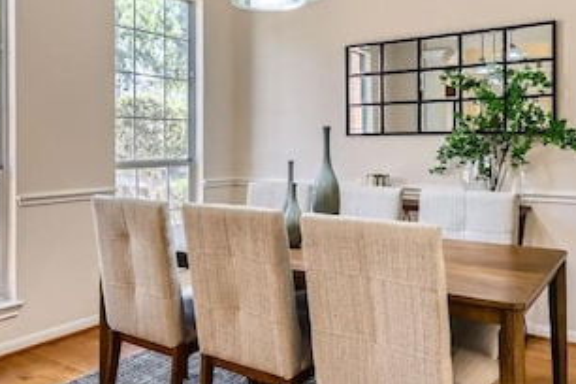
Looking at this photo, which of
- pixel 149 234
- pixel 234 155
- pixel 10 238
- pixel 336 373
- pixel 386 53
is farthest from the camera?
pixel 234 155

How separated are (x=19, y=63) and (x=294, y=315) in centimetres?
227

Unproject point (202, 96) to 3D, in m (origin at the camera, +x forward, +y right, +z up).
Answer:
(4.44, -0.69, 0.77)

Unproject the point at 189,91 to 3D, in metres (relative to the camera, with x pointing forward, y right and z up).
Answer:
(4.45, -0.80, 0.82)

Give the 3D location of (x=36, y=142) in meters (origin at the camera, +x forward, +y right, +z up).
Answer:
(3.27, -1.50, 0.30)

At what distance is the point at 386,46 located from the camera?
392 centimetres

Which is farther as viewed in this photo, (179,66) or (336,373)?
(179,66)

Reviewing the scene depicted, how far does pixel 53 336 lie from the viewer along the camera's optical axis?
347 cm

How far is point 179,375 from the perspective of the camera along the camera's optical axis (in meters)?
2.20

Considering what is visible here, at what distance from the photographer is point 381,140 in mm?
4017

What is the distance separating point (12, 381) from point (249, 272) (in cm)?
170

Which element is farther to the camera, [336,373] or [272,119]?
[272,119]

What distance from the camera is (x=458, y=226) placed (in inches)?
112

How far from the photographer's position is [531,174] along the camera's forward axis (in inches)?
137

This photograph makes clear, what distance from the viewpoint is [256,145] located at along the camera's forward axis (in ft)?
15.3

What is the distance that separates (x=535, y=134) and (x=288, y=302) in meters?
2.13

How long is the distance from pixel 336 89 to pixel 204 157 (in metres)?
1.18

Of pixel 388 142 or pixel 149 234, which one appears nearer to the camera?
pixel 149 234

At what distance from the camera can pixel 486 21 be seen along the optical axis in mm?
3541

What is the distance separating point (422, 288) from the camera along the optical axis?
157 centimetres

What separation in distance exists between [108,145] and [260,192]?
48.8 inches

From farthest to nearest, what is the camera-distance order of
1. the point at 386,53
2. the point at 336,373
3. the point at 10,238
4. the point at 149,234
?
1. the point at 386,53
2. the point at 10,238
3. the point at 149,234
4. the point at 336,373

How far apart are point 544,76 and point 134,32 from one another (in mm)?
2740
